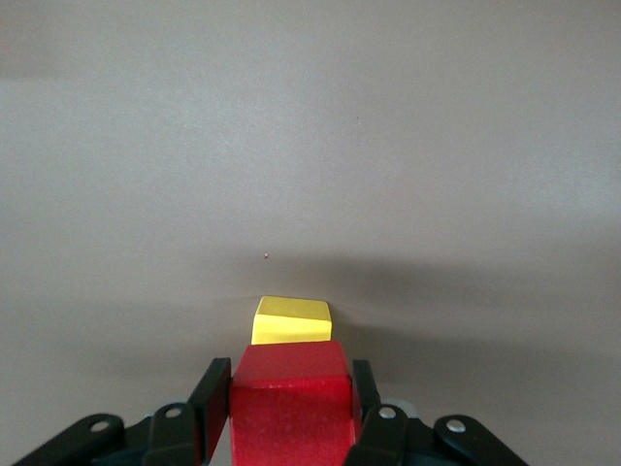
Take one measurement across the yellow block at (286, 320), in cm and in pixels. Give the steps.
Physical size ~ 4.8 cm
Edge pixels: (254, 320), (330, 320)
Apparent size = 330 - 254 = 76 px
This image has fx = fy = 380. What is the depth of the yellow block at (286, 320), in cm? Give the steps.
Distance = focal length * physical size / apparent size = 380 * 4.8 / 76 = 24.0 cm
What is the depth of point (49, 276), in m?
0.274
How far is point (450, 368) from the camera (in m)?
0.297
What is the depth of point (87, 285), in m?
0.276
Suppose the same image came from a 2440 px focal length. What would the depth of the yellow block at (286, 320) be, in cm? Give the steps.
Distance = focal length * physical size / apparent size = 2440 * 4.8 / 76 = 154.1 cm
